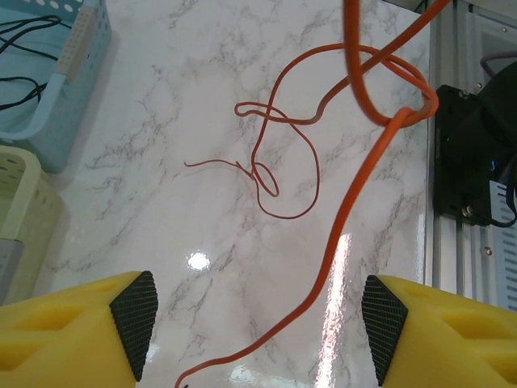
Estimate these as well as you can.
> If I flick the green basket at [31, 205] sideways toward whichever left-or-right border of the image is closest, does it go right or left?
Left
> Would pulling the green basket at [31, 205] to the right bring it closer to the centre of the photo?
Yes
